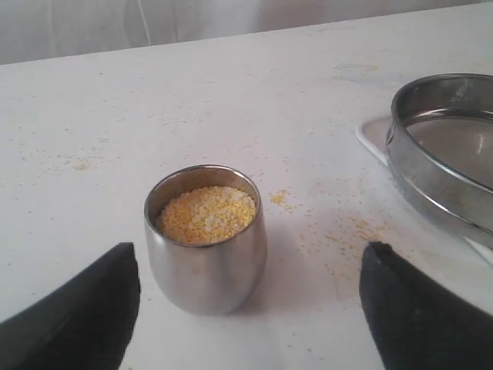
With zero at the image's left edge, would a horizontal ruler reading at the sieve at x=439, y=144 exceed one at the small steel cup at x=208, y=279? Yes.
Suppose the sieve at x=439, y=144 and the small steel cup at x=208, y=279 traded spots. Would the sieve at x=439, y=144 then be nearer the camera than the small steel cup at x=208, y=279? Yes.
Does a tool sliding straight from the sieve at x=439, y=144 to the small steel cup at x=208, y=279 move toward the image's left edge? Yes.
